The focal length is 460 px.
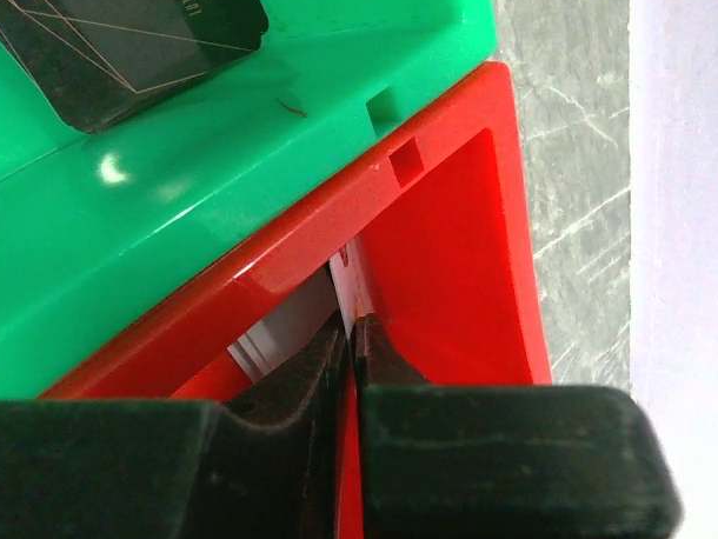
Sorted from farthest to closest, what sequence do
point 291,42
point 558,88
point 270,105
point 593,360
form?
point 593,360 > point 558,88 > point 291,42 > point 270,105

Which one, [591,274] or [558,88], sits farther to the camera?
[591,274]

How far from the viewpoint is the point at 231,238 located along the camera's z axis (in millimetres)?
68

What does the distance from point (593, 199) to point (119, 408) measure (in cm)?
34.9

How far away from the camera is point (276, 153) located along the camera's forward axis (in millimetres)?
69

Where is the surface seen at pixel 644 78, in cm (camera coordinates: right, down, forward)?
(20.2, -13.6, 31.7)

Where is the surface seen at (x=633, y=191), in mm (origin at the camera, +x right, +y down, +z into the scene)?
(226, -64, 370)

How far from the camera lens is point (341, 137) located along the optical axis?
75 mm

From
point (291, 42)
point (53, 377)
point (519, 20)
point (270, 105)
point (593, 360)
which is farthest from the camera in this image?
point (593, 360)

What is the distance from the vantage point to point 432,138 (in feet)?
0.282

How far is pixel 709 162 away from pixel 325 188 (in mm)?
367

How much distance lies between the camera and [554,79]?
251 mm

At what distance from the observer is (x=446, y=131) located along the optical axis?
0.088 m

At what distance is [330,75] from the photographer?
0.281 ft

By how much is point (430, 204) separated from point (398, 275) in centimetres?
4.4

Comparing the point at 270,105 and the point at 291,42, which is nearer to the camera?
the point at 270,105

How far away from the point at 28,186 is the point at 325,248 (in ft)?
0.218

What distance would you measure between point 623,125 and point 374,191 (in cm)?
31.8

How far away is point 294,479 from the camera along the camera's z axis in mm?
55

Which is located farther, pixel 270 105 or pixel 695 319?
pixel 695 319

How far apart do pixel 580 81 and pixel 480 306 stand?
0.656 ft

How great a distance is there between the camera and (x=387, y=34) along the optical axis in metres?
0.093

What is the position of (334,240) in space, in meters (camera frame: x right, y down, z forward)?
(-0.004, -0.005, 0.078)
